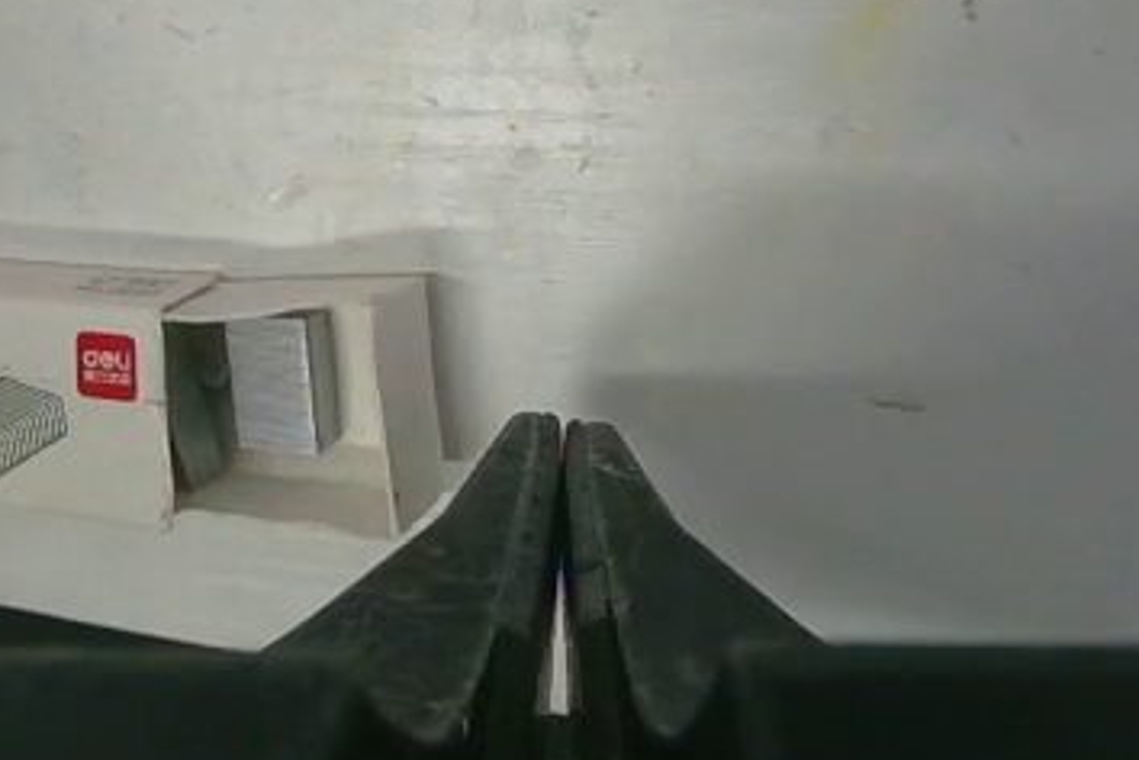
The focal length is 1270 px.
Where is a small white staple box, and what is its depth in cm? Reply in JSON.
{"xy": [8, 381], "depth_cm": 16.0}
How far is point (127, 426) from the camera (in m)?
0.16
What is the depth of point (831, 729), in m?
0.03
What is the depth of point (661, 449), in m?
0.16
